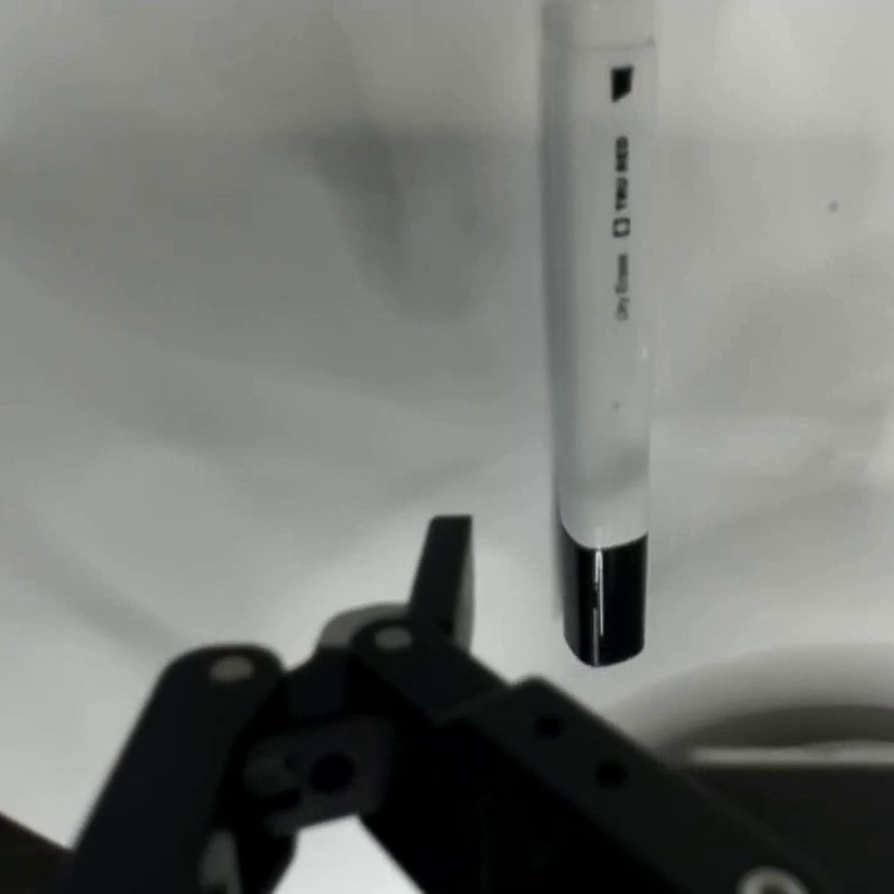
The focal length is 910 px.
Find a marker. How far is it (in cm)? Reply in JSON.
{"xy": [600, 54], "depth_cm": 15.8}
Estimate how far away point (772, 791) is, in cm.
9.1
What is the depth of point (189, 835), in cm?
8.3
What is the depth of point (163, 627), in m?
0.215
